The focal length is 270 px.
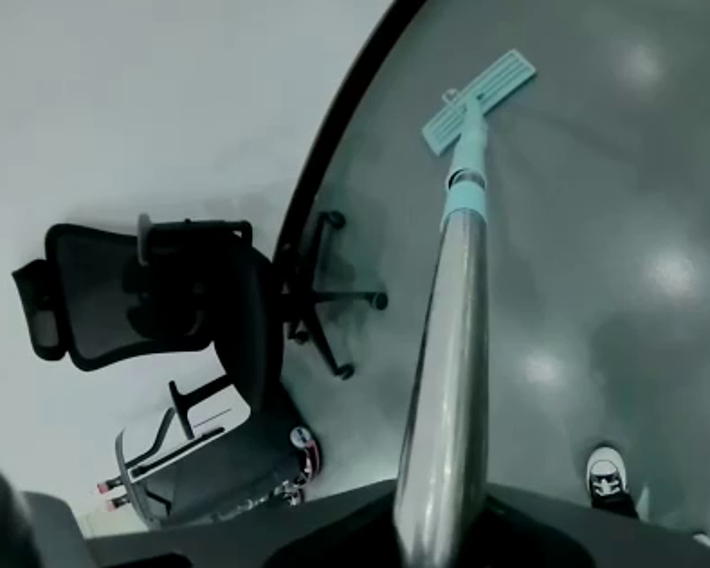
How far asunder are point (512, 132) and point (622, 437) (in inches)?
33.63

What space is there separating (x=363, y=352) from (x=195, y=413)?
1.103 m

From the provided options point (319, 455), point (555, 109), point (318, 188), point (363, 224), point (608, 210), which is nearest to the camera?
point (608, 210)

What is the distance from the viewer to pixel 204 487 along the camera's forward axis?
3.830ft

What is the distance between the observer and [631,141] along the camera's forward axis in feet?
1.294

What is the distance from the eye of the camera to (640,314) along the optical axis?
0.385 m

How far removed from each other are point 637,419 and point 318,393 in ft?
4.569

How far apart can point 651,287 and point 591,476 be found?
499 millimetres

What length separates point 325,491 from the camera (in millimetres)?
1564

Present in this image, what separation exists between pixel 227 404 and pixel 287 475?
53.8cm

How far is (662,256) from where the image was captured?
0.353 m

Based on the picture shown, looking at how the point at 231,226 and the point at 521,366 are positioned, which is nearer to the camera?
the point at 521,366

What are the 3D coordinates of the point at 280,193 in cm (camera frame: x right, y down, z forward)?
(-32.2, -38.0, 120.0)

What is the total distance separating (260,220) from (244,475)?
1.278 metres

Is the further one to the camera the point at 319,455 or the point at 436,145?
the point at 319,455

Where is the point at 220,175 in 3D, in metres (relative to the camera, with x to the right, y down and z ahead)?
(-0.506, -0.403, 1.024)

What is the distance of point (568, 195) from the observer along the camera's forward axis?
1.698 feet

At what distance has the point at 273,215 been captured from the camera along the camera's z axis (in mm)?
1254

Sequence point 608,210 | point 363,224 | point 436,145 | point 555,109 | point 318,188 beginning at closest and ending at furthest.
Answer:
1. point 608,210
2. point 555,109
3. point 436,145
4. point 363,224
5. point 318,188

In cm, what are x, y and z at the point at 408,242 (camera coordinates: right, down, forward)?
(16.8, -13.9, 89.4)

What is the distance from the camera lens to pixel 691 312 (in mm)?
295

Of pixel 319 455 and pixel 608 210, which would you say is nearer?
pixel 608 210

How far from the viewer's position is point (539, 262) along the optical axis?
22.63 inches
